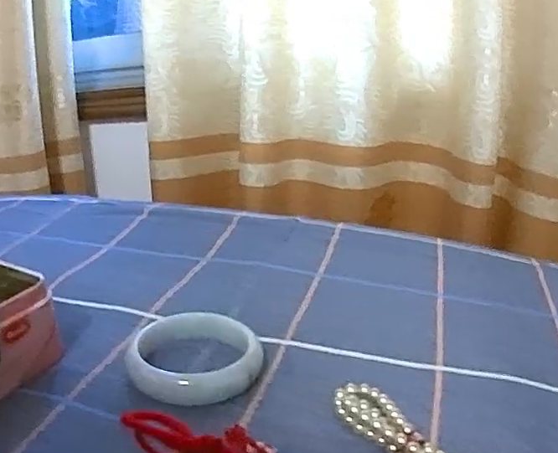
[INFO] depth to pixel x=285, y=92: 75.1cm.
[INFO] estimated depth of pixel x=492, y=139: 69.7cm.
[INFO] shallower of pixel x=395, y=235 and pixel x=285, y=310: Pixel x=285, y=310.
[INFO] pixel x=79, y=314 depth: 31.3cm.
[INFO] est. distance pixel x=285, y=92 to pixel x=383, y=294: 47.4cm.
